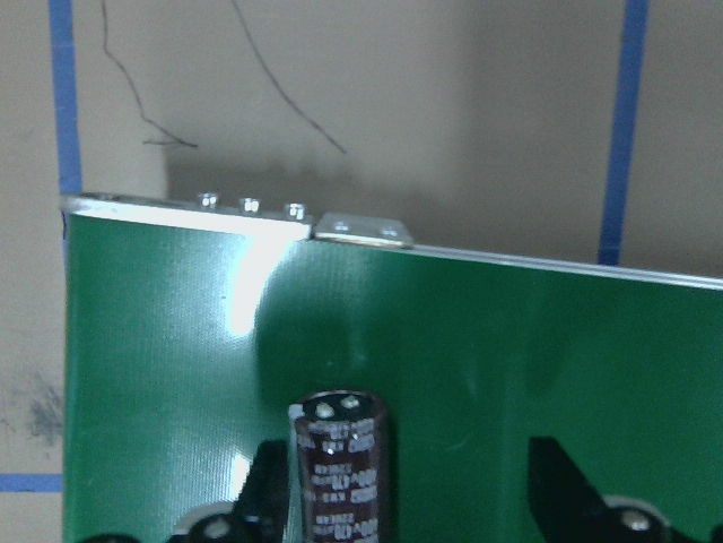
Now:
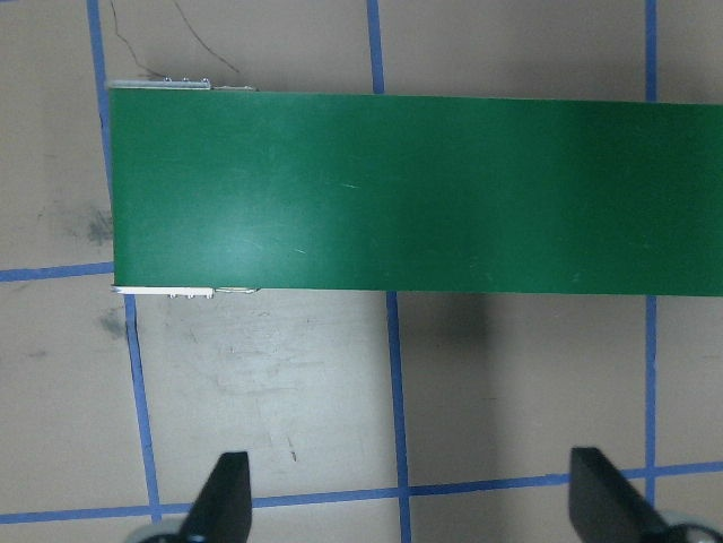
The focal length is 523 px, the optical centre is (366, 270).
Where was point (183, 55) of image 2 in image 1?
[238, 111]
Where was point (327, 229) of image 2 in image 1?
out of view
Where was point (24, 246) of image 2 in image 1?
out of view
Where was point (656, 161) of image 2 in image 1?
out of view
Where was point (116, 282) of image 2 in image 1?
out of view
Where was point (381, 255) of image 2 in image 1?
out of view
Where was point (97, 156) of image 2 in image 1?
[53, 287]
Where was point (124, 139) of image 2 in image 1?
[96, 334]
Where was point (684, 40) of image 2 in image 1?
out of view
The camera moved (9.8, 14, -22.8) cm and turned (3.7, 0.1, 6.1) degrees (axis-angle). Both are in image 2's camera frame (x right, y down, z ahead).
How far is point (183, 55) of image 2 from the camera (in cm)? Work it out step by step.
Match in image 1: (238, 111)
Lens distortion: small
Without the rotation = (238, 111) rotated by (-3.7, -0.1, -6.1) degrees = (225, 161)
Shift in y = 161 - 55 = 106 px
Pixels from centre = 161 - 270 = -109 px
Depth = (focal length · move down - pixels from centre · move ahead) / shift = (523 · 14 - (-109) · (-22.8)) / 106 = (7322 - 2485.2) / 106 = 4836.8 / 106 = 45.6 cm
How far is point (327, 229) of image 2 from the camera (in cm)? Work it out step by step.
Match in image 1: out of view, so can't triangulate
Depth ≈ 40.8 cm
